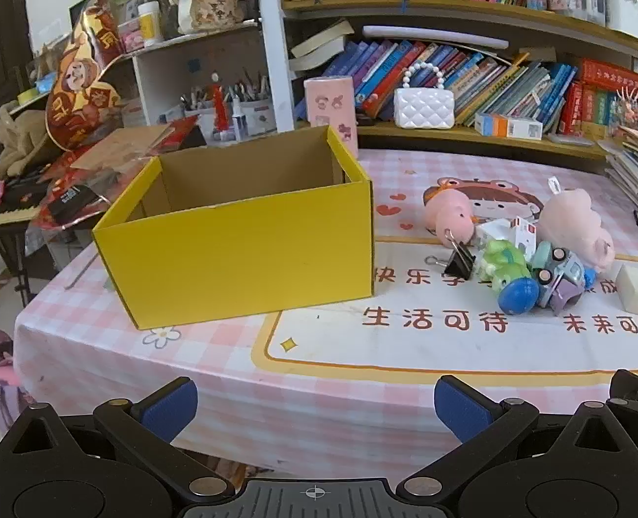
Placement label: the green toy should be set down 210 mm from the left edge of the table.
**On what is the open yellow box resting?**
The open yellow box is resting on a table covered with a pink and white checked tablecloth.

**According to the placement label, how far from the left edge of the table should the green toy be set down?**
210 mm

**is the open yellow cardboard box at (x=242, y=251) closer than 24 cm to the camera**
No.

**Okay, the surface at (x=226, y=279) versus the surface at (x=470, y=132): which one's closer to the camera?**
The surface at (x=226, y=279).

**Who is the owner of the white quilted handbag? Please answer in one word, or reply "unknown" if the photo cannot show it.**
Unknown

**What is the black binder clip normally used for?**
Holding sheets of paper together

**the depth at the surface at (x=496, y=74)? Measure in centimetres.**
Approximately 65.4 cm.

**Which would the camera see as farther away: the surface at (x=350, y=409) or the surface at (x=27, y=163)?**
The surface at (x=27, y=163).

